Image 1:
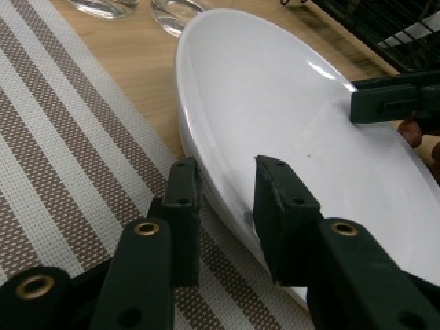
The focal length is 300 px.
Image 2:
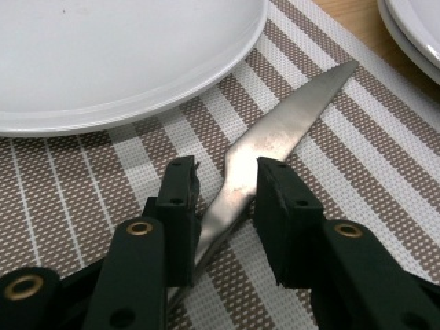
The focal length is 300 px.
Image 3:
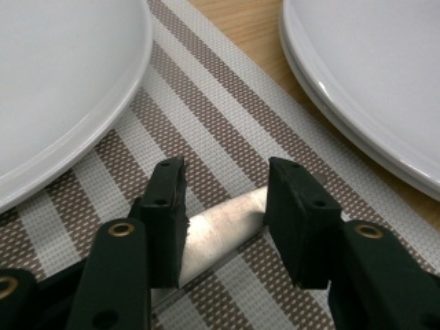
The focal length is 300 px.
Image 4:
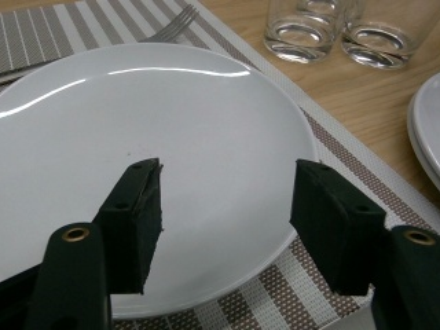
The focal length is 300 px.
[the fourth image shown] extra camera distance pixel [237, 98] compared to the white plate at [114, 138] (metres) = 0.031
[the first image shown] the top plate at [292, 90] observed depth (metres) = 0.226
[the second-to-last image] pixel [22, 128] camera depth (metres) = 0.112
